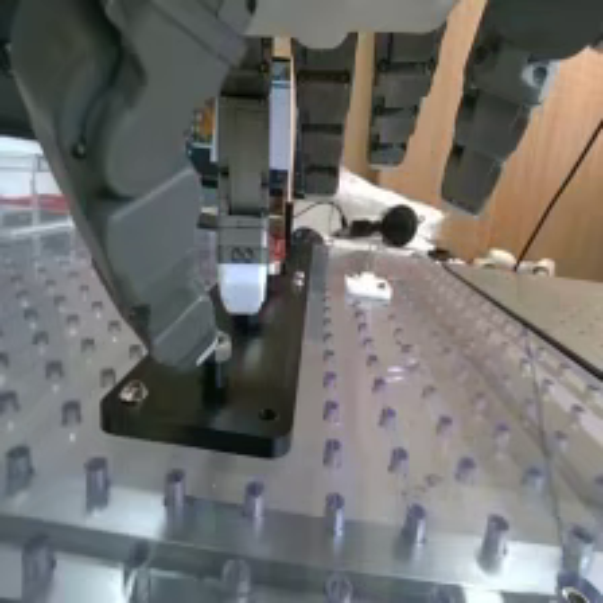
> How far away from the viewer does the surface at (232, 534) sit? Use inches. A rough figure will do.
4 in
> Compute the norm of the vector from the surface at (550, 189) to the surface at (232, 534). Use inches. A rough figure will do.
132 in
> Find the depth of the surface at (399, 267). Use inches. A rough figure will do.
18 in
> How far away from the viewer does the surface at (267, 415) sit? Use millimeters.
139 mm
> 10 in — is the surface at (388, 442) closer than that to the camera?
Yes
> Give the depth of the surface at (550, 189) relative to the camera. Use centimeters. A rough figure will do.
278 cm
